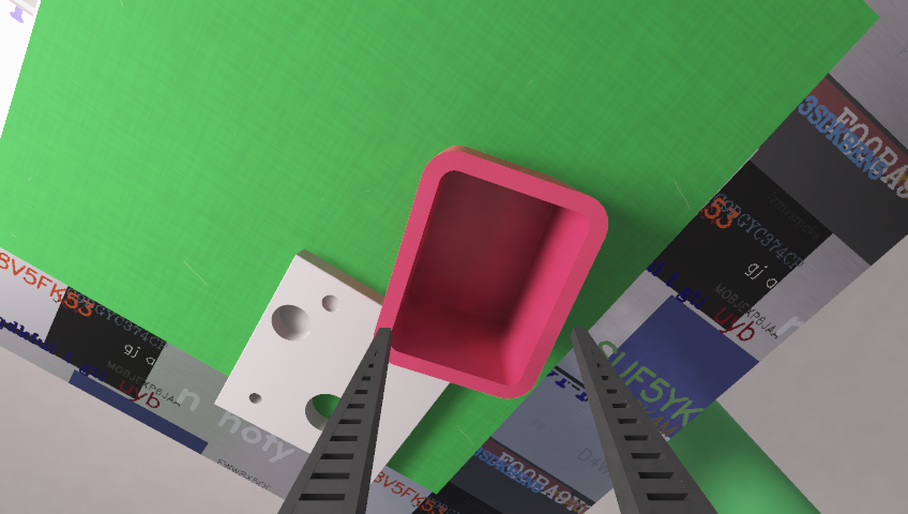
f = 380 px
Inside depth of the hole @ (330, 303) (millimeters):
4 mm
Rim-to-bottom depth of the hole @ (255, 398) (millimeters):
7 mm
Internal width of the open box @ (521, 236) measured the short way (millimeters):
68 mm
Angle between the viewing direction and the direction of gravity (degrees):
18 degrees
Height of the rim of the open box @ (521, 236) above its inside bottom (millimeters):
68 mm
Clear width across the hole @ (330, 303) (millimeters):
12 mm
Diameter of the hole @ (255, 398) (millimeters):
9 mm
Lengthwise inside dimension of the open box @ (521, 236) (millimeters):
92 mm
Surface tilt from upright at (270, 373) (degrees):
90 degrees
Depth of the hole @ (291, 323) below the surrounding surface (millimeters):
12 mm
